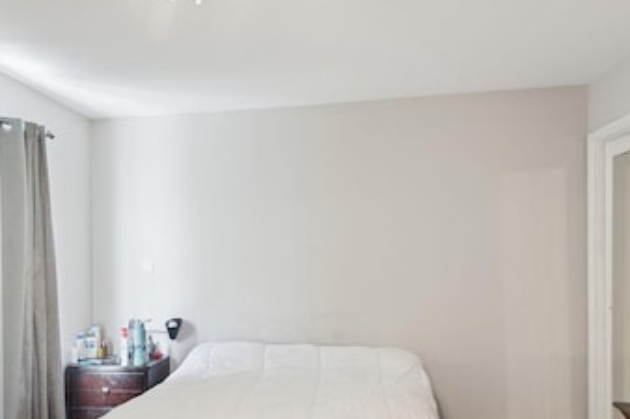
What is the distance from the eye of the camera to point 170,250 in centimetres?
404

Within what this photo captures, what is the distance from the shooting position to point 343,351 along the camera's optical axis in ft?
11.8

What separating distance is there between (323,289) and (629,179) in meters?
1.98

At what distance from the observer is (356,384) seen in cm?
300

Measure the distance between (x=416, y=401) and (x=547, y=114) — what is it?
7.19 feet

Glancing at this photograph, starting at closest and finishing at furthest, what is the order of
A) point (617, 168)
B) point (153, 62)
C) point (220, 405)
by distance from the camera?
point (220, 405), point (153, 62), point (617, 168)

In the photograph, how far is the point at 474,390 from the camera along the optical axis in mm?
3748

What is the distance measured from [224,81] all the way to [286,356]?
1.85 meters

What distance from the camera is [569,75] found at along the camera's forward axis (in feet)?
11.8

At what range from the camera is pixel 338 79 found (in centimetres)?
347

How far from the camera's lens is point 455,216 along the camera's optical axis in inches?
152

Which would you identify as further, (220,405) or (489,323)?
(489,323)

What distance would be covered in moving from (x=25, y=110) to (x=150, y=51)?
1108 millimetres

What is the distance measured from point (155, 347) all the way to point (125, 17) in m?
2.46

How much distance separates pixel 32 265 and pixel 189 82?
1.52 meters

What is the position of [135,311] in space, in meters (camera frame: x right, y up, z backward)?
(-1.42, -0.81, -4.01)

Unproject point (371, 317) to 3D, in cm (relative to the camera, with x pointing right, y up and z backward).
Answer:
(39, -78, -386)

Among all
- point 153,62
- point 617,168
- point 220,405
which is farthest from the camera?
point 617,168

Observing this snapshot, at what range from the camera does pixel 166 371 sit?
3.81m

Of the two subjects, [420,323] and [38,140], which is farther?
[420,323]

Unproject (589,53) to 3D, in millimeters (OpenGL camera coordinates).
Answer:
(1480, 847, -3227)

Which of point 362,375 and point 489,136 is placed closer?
point 362,375

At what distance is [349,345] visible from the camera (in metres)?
3.84
